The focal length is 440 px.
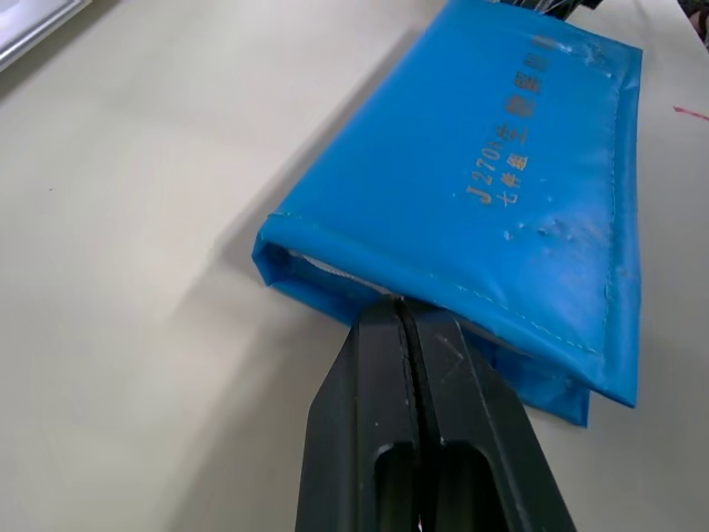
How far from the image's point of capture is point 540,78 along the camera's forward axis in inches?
5.80

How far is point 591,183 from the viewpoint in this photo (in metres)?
0.12

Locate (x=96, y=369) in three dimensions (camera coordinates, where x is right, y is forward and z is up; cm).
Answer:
(-5.9, 9.9, -2.4)

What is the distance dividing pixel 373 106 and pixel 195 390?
0.09 metres

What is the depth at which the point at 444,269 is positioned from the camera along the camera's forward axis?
91 millimetres

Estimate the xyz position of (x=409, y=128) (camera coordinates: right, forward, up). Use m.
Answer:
(0.015, 0.121, 0.038)

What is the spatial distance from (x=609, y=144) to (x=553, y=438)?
0.09 m

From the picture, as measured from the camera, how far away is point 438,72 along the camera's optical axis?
142 mm

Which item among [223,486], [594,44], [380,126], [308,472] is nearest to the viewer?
[308,472]

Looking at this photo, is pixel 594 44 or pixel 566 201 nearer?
pixel 566 201

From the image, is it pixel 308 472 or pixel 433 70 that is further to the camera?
pixel 433 70

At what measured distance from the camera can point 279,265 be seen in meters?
0.11

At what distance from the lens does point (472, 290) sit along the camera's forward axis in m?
0.09

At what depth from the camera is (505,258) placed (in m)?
0.10

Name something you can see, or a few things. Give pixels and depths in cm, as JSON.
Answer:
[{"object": "pack", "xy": [499, 165], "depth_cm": 11.6}]

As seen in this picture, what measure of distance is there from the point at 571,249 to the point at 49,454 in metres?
0.12

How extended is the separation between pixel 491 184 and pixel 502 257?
24mm

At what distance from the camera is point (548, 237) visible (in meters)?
0.10
